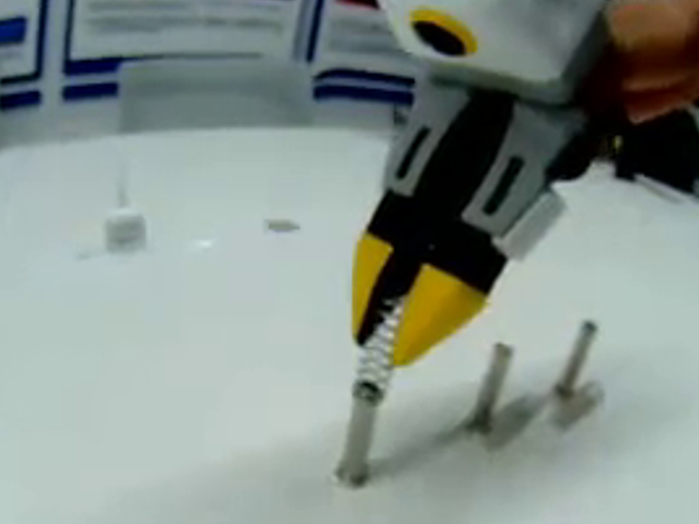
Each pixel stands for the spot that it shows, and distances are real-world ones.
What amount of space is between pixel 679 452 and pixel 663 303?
316 mm

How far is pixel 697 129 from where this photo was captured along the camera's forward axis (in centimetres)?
212.5

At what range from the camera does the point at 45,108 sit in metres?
1.81

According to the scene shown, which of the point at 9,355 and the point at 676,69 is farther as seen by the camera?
the point at 9,355

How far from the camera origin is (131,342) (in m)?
0.35

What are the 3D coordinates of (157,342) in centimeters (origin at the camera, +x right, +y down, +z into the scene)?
(-13.0, 5.0, 35.8)

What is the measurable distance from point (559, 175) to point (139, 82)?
985mm

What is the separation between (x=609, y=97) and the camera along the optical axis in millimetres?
217

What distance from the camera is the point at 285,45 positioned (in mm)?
2223

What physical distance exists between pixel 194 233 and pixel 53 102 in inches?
66.94

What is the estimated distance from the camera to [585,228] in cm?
82.3

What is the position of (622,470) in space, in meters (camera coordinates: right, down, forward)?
(0.169, 0.123, 0.295)

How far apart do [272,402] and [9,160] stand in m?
0.76

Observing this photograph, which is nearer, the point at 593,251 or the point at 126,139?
the point at 593,251

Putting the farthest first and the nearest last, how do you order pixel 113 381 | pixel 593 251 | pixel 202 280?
pixel 593 251, pixel 202 280, pixel 113 381

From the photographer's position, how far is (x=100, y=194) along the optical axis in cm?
64.0

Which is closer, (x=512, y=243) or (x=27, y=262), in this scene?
(x=512, y=243)

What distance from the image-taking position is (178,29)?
1.97m

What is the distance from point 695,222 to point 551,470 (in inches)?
46.41

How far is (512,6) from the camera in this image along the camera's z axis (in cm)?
16.6

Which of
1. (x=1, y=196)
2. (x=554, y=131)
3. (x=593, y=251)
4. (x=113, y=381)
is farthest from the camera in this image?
(x=593, y=251)

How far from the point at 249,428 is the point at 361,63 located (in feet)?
7.80

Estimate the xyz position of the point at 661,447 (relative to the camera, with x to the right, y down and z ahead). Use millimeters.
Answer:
(215, 119, 322)
